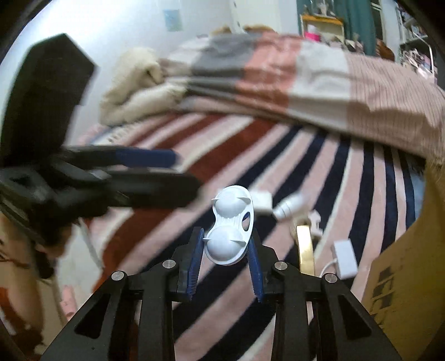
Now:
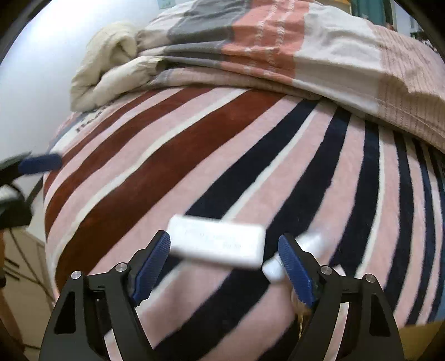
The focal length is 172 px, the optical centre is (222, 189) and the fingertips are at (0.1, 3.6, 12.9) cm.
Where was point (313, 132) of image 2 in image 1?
[299, 146]
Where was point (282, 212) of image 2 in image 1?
[280, 190]
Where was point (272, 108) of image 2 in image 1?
[272, 131]
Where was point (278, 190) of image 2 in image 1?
[277, 178]
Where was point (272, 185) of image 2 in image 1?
[274, 175]
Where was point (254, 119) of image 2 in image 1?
[260, 139]
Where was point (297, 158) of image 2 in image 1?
[289, 161]
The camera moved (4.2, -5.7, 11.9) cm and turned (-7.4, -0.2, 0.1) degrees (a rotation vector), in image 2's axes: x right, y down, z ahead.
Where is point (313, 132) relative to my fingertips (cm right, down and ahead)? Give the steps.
Same point in image 1: (299, 146)
Lens distortion: too large to triangulate
Depth by eye ≈ 21.5 cm
Right of the camera ≈ 13.1 cm
Down from the camera ≈ -8.3 cm
Offset = (right, down, depth) - fingertips = (13.1, -8.3, 21.5) - (0.1, 3.6, 12.9) = (13.0, -11.9, 8.6) cm
Would the fingertips close on that exact spot? no
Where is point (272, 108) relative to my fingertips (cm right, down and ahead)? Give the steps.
Same point in image 1: (272, 131)
Lens distortion: too large to triangulate
Depth by eye ≈ 25.8 cm
Right of the camera ≈ 8.5 cm
Down from the camera ≈ -13.6 cm
Offset = (right, down, depth) - fingertips = (8.5, -13.6, 25.8) - (0.1, 3.6, 12.9) = (8.4, -17.2, 12.9) cm
Would the fingertips close on that exact spot? no
